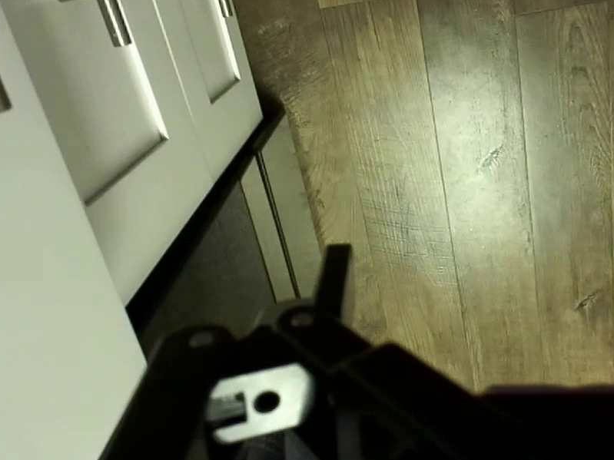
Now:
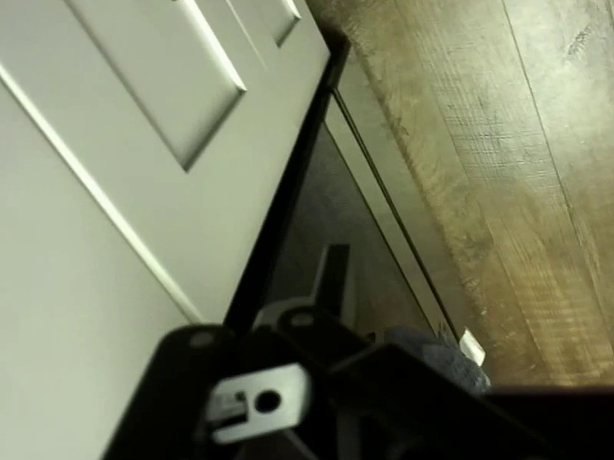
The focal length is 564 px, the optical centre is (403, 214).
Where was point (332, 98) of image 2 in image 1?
[254, 160]
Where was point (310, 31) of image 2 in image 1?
[247, 93]
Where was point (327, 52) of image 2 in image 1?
[260, 116]
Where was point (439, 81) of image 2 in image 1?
[362, 165]
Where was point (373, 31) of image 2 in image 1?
[309, 106]
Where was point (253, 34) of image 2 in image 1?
[188, 88]
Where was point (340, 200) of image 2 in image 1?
[238, 259]
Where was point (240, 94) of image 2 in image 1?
[161, 141]
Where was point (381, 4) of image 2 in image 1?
[322, 84]
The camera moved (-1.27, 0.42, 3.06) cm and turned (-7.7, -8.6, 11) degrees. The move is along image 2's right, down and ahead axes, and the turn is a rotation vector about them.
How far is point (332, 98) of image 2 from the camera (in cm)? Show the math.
Match in image 1: (254, 160)
Lens distortion: small
Without the rotation = (254, 160) rotated by (7.7, 8.6, -11) degrees = (325, 107)
Parallax in y = 107 - 98 = 9 px, too small to triangulate
Depth ~ 64.9 cm
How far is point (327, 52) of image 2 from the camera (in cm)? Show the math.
Match in image 1: (260, 116)
Lens distortion: small
Without the rotation = (260, 116) rotated by (7.7, 8.6, -11) degrees = (321, 61)
Parallax in y = 61 - 52 = 9 px, too small to triangulate
Depth ~ 77.1 cm
